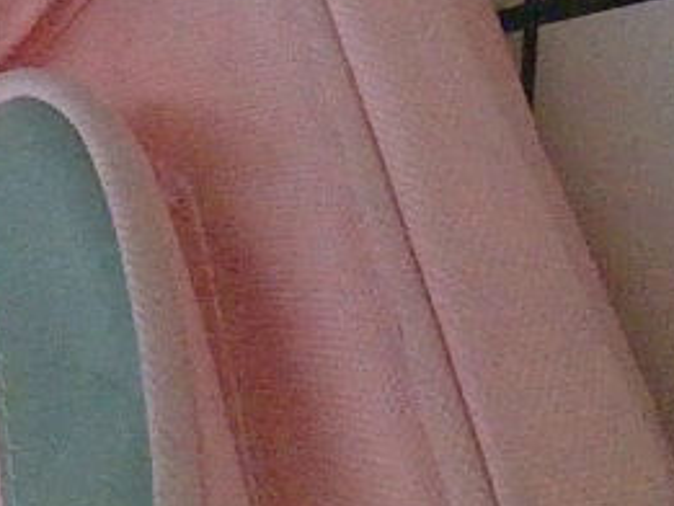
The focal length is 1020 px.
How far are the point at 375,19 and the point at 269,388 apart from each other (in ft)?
0.13

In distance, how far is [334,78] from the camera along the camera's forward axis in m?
0.11

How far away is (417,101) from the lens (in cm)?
10.6

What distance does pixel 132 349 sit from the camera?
0.10 metres

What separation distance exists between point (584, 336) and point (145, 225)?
1.78 inches

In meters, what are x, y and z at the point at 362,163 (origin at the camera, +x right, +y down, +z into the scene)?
(0.003, -0.009, 0.105)

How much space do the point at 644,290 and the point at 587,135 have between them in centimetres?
2.5

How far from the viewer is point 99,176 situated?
0.353ft

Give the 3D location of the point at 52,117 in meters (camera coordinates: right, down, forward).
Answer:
(-0.032, -0.015, 0.116)

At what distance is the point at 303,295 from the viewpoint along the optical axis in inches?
4.13

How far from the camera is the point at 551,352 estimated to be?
0.10 metres

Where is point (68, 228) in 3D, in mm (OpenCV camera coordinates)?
(-28, -2, 109)

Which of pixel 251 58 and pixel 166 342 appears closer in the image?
pixel 166 342

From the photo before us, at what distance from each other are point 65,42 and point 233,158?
5.0cm

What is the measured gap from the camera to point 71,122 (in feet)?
0.37

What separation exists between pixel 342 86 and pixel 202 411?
37 millimetres

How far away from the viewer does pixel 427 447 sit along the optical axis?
92 mm

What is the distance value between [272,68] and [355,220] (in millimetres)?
25

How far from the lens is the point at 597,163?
0.469 feet
